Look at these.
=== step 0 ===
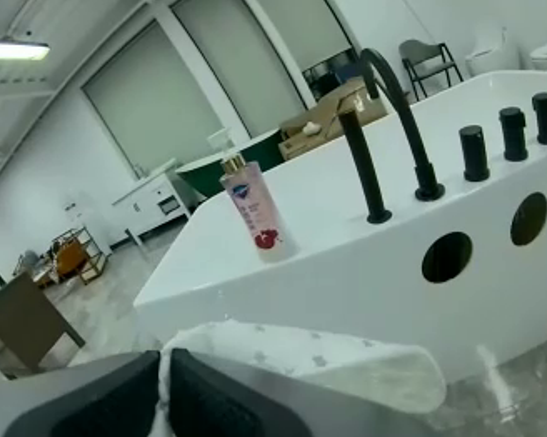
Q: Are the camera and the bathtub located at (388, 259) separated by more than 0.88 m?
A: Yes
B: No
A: B: No
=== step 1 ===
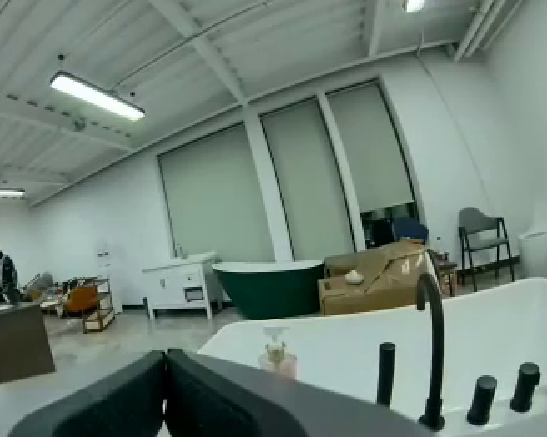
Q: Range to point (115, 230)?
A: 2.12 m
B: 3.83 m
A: B: 3.83 m
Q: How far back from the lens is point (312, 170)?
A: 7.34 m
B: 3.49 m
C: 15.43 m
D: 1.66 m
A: B: 3.49 m
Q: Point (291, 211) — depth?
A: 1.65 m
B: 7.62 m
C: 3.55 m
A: C: 3.55 m
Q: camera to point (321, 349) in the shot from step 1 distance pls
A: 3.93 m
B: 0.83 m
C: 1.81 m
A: B: 0.83 m
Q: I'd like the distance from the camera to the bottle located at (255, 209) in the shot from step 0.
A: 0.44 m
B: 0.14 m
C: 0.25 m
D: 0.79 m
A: A: 0.44 m
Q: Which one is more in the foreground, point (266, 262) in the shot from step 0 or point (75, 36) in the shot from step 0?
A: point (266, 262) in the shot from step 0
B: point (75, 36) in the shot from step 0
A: A: point (266, 262) in the shot from step 0
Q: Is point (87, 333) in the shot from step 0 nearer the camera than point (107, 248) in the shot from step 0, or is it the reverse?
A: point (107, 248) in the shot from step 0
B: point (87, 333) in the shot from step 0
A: B: point (87, 333) in the shot from step 0
